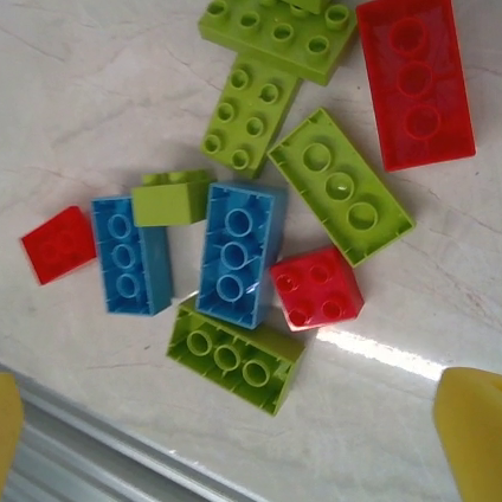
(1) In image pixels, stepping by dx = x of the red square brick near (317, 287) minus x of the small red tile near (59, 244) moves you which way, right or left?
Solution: Right
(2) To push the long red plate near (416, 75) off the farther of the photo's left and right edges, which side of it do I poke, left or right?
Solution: Right
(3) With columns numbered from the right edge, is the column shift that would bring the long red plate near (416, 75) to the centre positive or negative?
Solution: Positive
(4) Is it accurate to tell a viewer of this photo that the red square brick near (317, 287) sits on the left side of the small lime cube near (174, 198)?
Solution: No
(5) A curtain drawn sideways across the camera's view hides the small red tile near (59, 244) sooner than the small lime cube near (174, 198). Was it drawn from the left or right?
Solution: Left
